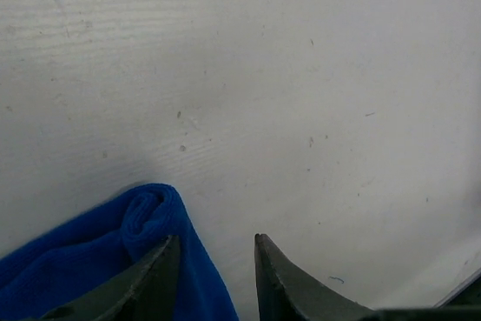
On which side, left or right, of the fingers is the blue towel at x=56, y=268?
left

